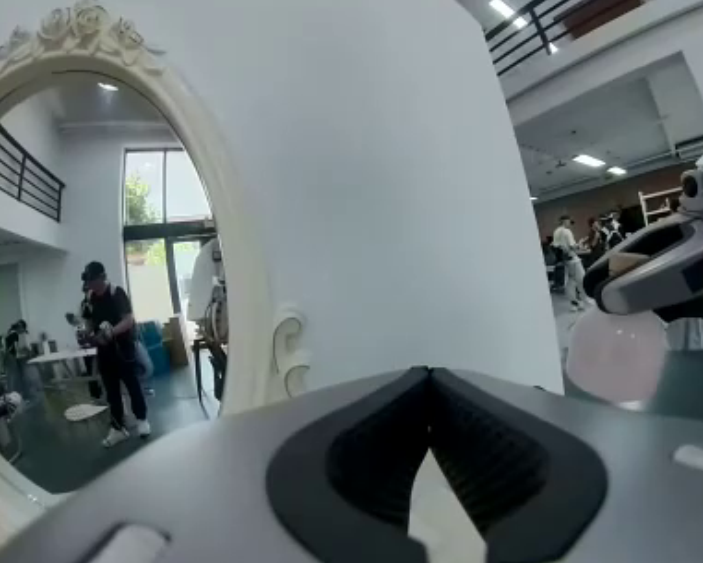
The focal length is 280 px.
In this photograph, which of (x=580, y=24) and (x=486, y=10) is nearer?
(x=580, y=24)

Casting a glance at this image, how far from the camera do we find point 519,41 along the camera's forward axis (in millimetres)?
2005

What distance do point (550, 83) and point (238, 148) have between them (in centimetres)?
292.5

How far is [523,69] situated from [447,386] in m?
3.30

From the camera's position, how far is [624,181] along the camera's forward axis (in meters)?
3.94

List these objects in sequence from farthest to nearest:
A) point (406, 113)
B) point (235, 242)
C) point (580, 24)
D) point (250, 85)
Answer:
point (580, 24) > point (406, 113) > point (250, 85) > point (235, 242)

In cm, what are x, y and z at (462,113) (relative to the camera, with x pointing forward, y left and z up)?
(56.4, -25.6, 41.2)

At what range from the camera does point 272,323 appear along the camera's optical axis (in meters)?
0.34

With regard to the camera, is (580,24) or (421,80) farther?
(580,24)

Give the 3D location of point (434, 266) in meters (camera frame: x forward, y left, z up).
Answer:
(0.501, -0.153, 0.026)

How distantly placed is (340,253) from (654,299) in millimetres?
377

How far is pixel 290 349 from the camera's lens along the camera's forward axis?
0.35 m

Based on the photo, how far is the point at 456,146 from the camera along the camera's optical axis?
54.9 cm

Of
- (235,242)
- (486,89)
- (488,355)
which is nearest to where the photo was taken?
(235,242)

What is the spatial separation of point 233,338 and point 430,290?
0.33 metres

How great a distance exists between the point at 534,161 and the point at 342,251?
4.74 metres

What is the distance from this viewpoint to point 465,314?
0.53 metres

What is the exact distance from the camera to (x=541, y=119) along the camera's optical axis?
86.82 inches

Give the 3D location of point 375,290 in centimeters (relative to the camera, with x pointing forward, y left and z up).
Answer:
(44.6, -3.7, -1.5)

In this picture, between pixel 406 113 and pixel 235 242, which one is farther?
pixel 406 113

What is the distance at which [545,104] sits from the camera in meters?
1.90

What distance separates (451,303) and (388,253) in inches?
6.57

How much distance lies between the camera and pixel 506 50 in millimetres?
2152
